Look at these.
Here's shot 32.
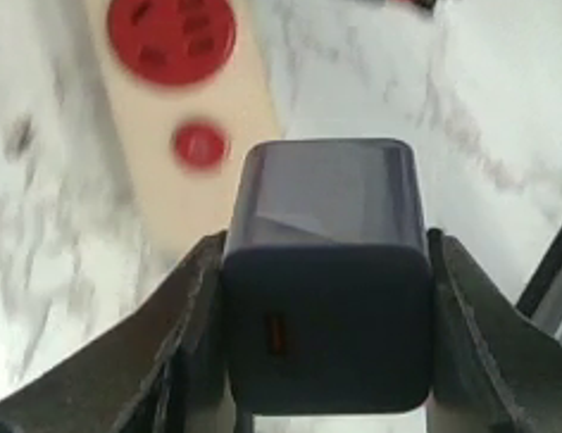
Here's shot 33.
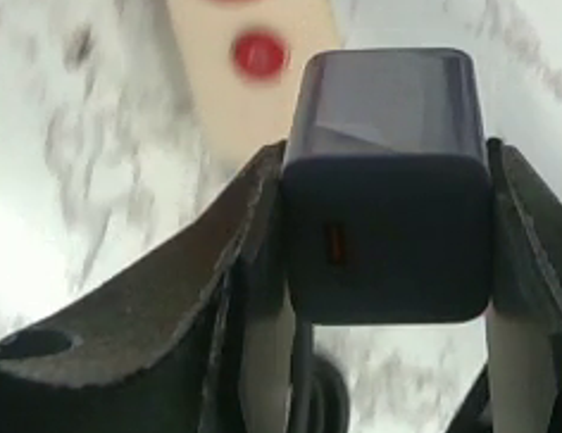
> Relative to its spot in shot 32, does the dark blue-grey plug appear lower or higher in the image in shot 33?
higher
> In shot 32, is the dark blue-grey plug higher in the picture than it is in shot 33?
no
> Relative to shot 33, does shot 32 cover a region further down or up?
up
